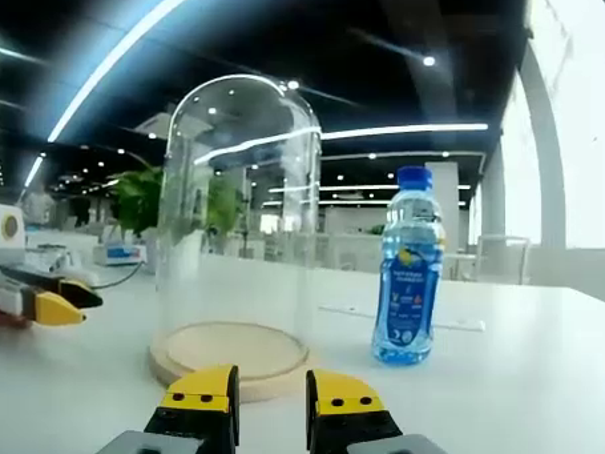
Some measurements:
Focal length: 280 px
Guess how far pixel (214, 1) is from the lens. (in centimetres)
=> 177.1 centimetres.
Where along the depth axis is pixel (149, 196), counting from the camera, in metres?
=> About 0.561 metres from the camera.
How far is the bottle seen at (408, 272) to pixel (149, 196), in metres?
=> Estimated: 0.550 metres.
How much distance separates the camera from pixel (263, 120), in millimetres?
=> That's 222 millimetres.
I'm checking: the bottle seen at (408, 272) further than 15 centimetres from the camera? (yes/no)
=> yes
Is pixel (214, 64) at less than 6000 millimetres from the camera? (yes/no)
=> yes
